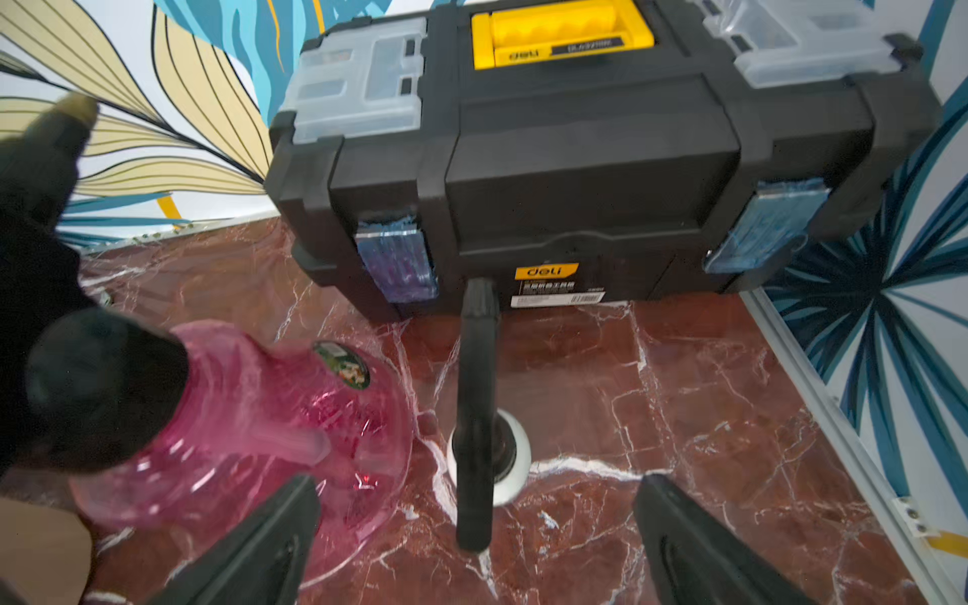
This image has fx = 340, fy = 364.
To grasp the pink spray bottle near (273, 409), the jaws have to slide left.
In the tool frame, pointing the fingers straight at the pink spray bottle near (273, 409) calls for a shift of 9.1 centimetres to the left and 2.0 centimetres down.
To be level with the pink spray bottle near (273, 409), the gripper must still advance 5.0 centimetres.
